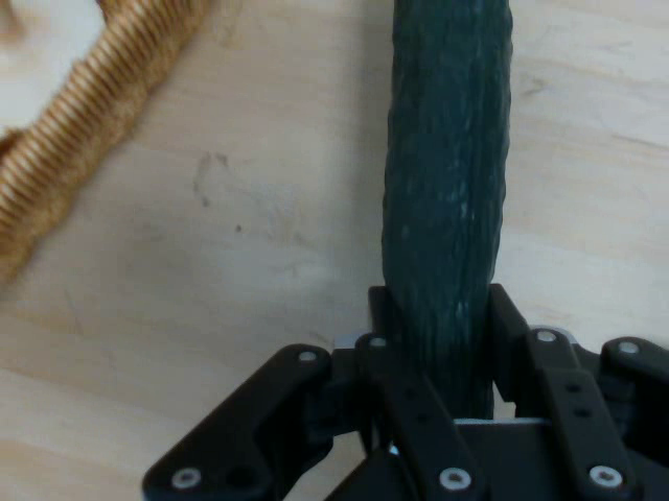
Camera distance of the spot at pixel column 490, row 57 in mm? 175
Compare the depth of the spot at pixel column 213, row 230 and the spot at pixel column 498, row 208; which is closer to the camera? spot at pixel column 498, row 208
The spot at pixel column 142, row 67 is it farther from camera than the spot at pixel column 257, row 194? No
